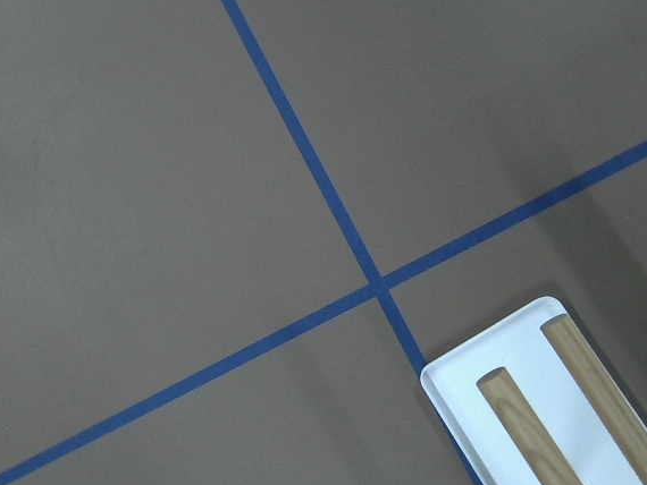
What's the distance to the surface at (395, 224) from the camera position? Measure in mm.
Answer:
The surface at (395, 224) sits about 373 mm away.
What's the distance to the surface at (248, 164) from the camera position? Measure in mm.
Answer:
The surface at (248, 164) sits about 394 mm away.
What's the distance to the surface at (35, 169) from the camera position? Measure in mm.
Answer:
The surface at (35, 169) sits about 423 mm away.
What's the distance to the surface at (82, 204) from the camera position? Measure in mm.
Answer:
The surface at (82, 204) sits about 413 mm away.
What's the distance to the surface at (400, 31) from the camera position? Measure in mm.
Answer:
The surface at (400, 31) sits about 384 mm away.
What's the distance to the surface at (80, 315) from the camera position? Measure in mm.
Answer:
The surface at (80, 315) sits about 406 mm away.
